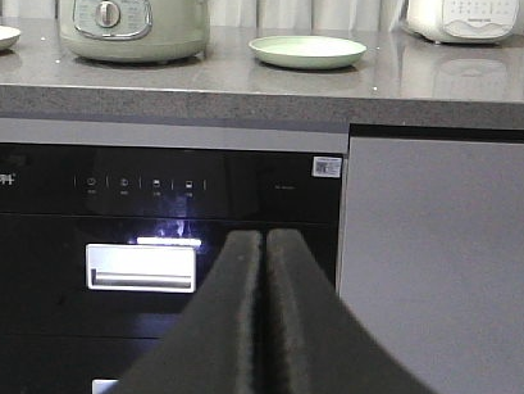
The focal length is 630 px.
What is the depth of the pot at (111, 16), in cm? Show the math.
Physical size ≈ 23.5 cm
Endpoints: (59, 15), (208, 20)
Size in pixels = √((208 − 59)² + (20 − 15)²) = 149 px
Distance from the camera = focal length × physical size ÷ size in pixels = 630 × 23.5 ÷ 149 = 99.4 cm
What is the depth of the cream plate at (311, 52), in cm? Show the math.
Physical size ≈ 17.9 cm
Endpoints: (254, 52), (364, 52)
Size in pixels = 364 − 254 = 110 px
Distance from the camera = focal length × physical size ÷ size in pixels = 630 × 17.9 ÷ 110 = 102.5 cm
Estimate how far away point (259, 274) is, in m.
0.098
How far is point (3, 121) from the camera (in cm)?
90.3
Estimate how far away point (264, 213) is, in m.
0.939
